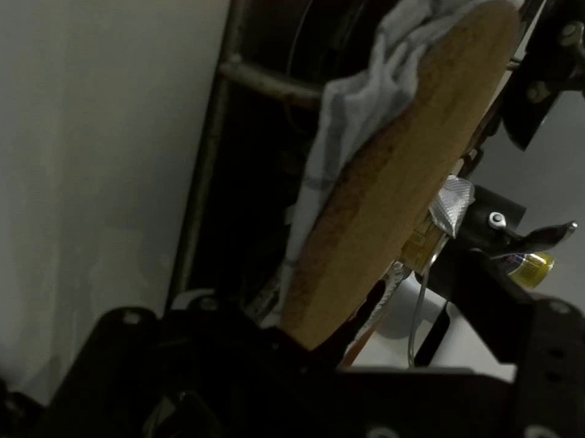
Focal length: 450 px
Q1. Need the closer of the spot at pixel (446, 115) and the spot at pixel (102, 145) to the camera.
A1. spot at pixel (102, 145)

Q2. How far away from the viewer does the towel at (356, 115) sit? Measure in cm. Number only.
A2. 12.1

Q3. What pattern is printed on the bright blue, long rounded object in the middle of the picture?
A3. The long rounded object in the middle is brown, not bright blue.

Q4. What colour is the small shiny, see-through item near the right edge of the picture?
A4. Mostly yellow

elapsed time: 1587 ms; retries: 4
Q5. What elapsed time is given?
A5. The elapsed time given is 1587 ms.

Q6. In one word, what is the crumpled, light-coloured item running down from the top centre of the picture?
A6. Towel

